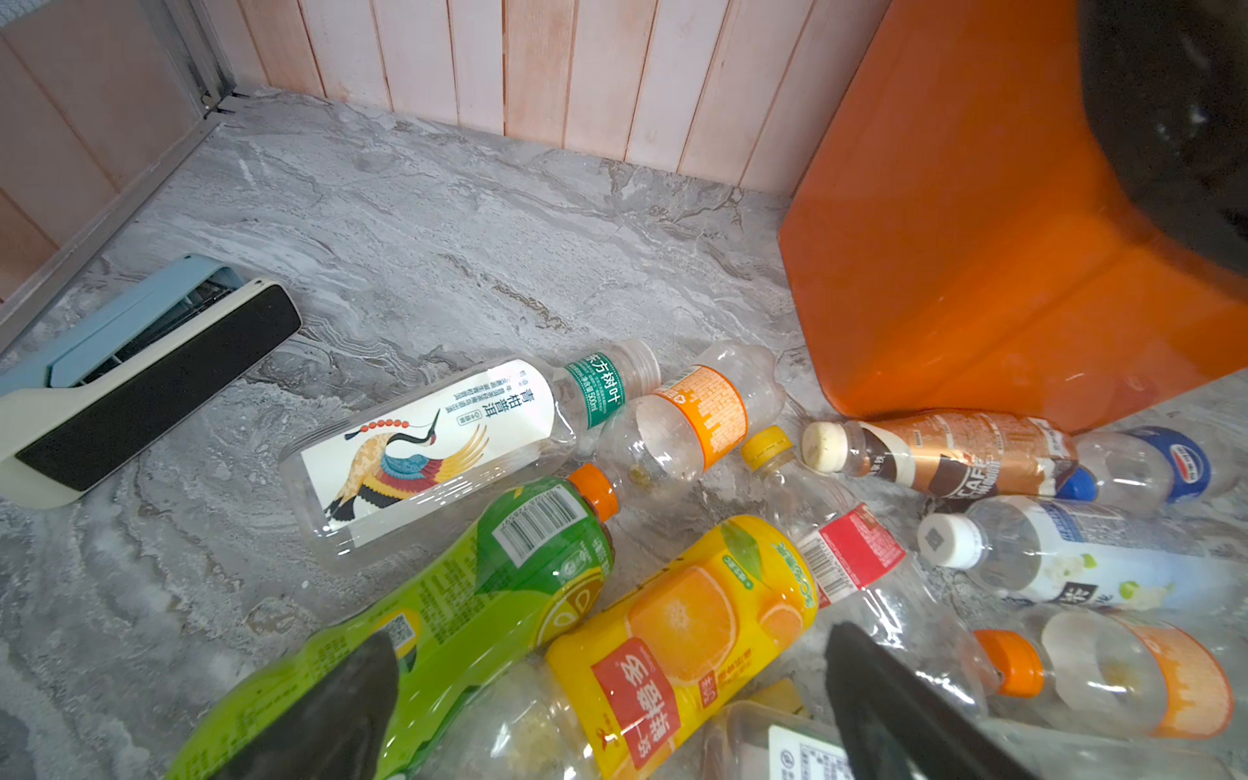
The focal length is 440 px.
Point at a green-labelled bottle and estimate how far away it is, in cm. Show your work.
Location: (512, 589)
Endpoints: (371, 607), (452, 719)
Span in the image = sqrt((452 - 371)**2 + (719 - 607)**2) = 138 px
Actual span ~ 5.2 cm
Depth = focal length * actual span / span in the image = 440 * 5.2 / 138 = 16.6 cm
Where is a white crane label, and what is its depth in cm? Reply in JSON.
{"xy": [439, 446], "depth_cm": 20.9}
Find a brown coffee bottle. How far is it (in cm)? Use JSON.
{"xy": [959, 452], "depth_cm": 28.3}
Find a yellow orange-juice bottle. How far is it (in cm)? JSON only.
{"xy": [683, 643], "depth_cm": 18.7}
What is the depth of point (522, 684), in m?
0.185
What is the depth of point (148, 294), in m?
0.253
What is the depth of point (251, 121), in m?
0.396
